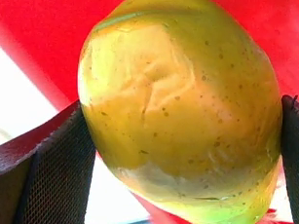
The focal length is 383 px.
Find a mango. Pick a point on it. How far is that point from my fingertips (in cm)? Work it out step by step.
Where the fingertips would meet: at (186, 125), depth ≈ 14.9 cm
Mango: at (180, 158), depth ≈ 11.6 cm
Ahead = object depth − fingertip depth = 11.6 − 14.9 = -3.3 cm
Right of the fingertips ≈ -0.1 cm
Down from the fingertips ≈ 0.6 cm
Total distance = √(ahead² + right² + down²) = √((-3.3)² + (-0.1)² + 0.6²) = 3.4 cm
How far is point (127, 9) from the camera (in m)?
0.124
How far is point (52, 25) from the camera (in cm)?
17.8
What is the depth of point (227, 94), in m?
0.112
